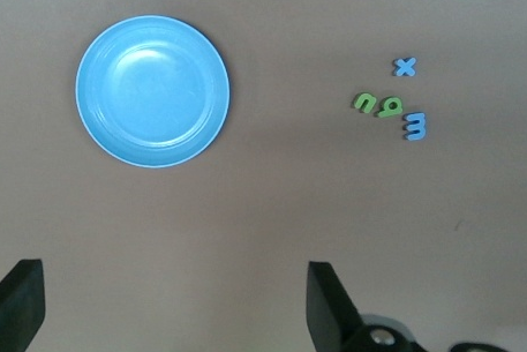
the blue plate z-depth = 0.596 meters.
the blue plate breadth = 0.200 meters.
